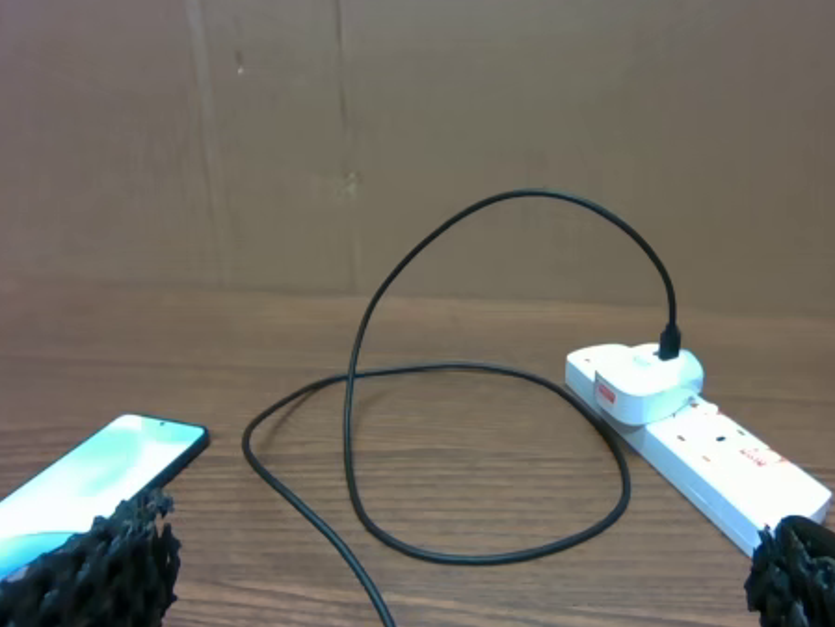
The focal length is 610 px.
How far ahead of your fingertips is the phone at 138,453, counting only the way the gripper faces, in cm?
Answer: roughly 24.4 cm
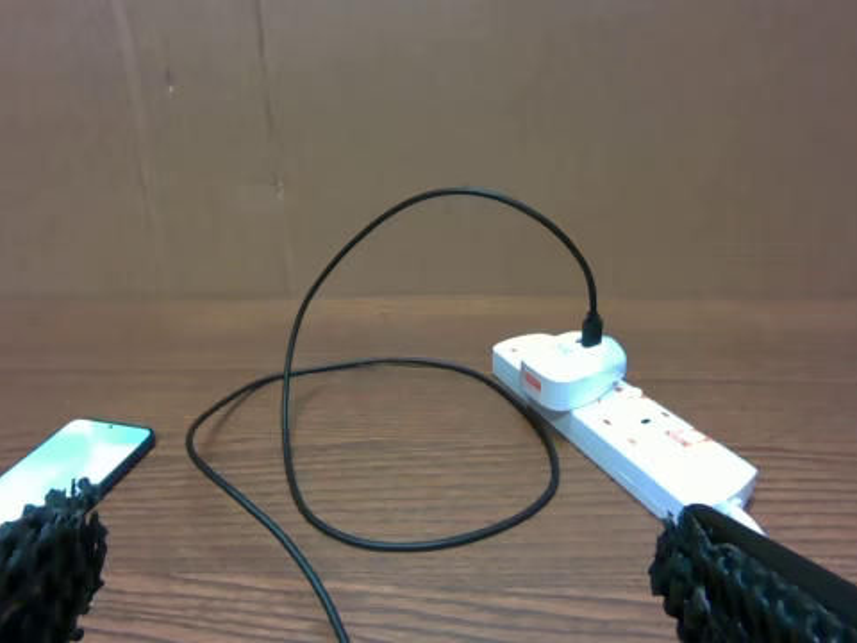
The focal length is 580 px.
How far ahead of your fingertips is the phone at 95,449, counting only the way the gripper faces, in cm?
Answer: roughly 25.3 cm
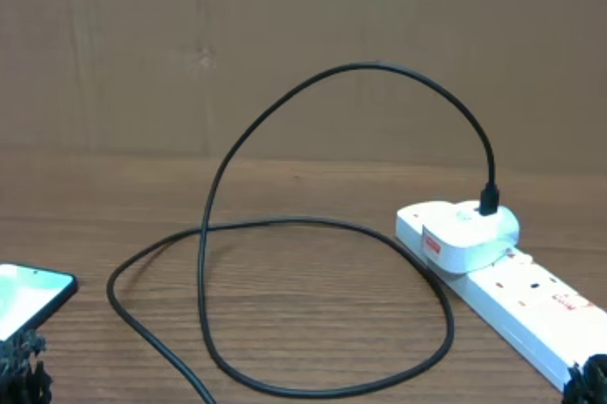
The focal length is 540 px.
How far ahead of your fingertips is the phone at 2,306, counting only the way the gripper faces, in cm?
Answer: roughly 23.6 cm
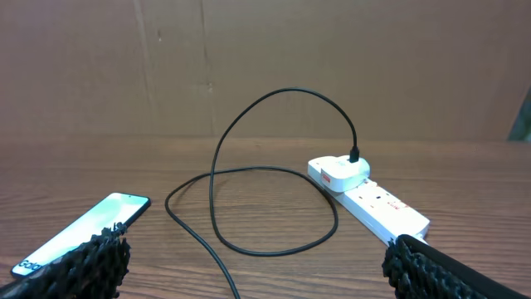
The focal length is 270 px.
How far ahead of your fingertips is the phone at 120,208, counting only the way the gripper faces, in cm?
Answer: roughly 25.1 cm
